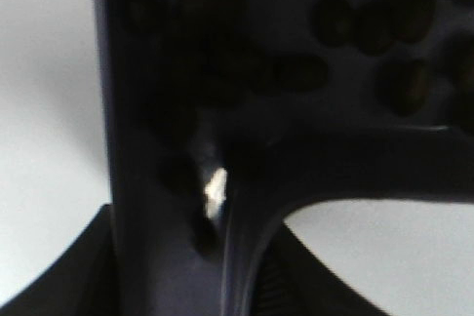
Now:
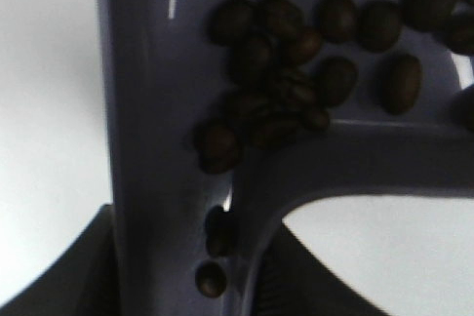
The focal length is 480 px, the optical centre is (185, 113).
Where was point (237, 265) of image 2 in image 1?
moved
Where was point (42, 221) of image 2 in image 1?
out of view
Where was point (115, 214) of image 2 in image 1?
on the gripper
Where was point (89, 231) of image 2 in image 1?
on the gripper
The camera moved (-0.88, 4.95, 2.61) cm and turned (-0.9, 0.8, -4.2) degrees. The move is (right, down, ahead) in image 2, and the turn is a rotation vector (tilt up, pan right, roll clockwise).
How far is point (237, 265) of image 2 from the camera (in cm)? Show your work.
Match in image 1: it moved, so can't triangulate
Estimated depth ≈ 13.4 cm
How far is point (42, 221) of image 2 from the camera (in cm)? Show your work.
Match in image 1: out of view, so can't triangulate
Estimated depth ≈ 16.6 cm
